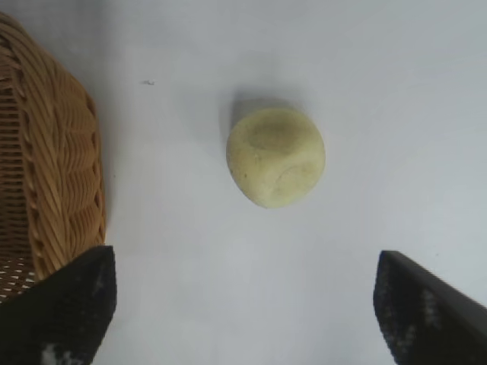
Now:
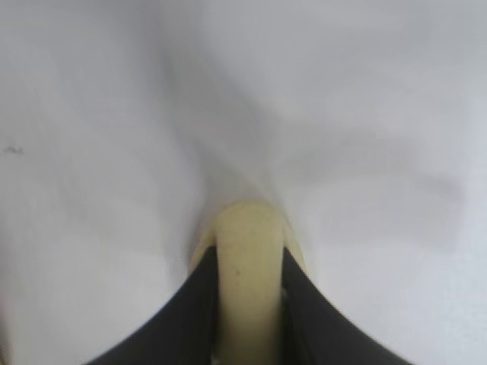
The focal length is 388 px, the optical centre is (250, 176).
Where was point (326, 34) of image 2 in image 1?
[319, 31]
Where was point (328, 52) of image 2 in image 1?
[319, 40]
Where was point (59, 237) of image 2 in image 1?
[160, 138]
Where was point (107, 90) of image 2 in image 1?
[204, 52]
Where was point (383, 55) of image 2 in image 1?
[345, 42]
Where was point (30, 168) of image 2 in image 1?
[151, 94]
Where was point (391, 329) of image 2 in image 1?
[345, 199]
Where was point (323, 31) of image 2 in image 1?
[318, 29]
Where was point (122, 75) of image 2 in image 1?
[214, 45]
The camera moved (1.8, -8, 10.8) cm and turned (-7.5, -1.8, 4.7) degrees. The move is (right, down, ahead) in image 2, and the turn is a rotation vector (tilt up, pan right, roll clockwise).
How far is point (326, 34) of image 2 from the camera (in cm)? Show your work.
Match in image 1: (319, 31)
Lens distortion: small
Without the rotation = (319, 31) rotated by (7.5, 1.8, -4.7) degrees = (321, -37)
Disparity in y = -37 − 34 = -71 px
Pixels from centre = -37 − 176 = -213 px
Depth = (focal length × move down − pixels from centre × move ahead) ÷ disparity = (388 × (-8) − (-213) × 10.8) ÷ (-71) = (-3104 − (-2300.4)) ÷ (-71) = -803.6 ÷ (-71) = 11.3 cm
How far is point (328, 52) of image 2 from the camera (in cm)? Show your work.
Match in image 1: (319, 40)
Lens distortion: small
Without the rotation = (319, 40) rotated by (7.5, 1.8, -4.7) degrees = (322, -27)
Disparity in y = -27 − 52 = -79 px
Pixels from centre = -27 − 176 = -203 px
Depth = (focal length × move down − pixels from centre × move ahead) ÷ disparity = (388 × (-8) − (-203) × 10.8) ÷ (-79) = (-3104 − (-2192.4)) ÷ (-79) = -911.6 ÷ (-79) = 11.5 cm
